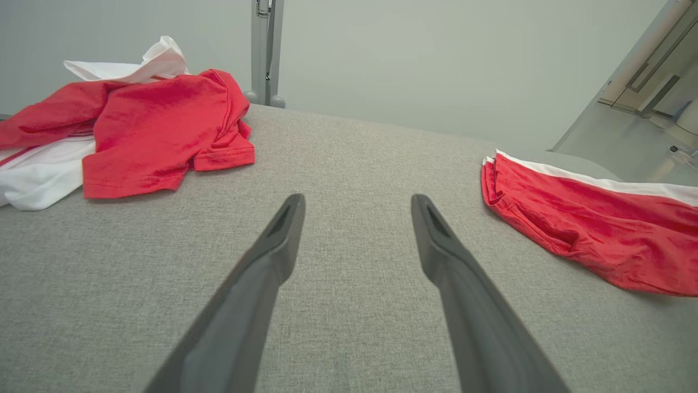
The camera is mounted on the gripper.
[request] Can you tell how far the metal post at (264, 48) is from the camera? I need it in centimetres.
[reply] Approx. 59.7 centimetres.
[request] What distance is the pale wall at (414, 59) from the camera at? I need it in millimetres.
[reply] Approx. 653 millimetres.
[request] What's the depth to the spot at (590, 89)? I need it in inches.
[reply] Approx. 29.3 inches.
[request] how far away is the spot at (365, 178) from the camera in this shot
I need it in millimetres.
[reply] Approx. 298 millimetres.
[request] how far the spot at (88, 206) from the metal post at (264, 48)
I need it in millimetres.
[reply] Approx. 514 millimetres.
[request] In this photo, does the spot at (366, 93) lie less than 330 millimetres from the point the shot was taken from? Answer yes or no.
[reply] No.
